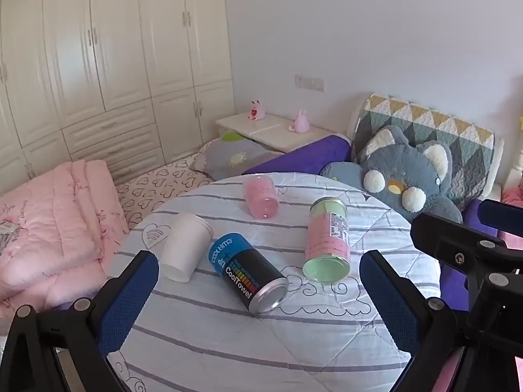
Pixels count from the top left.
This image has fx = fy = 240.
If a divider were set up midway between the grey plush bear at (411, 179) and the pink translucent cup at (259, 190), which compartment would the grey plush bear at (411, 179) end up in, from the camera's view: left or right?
Right.
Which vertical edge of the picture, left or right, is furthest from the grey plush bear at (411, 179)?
Left.
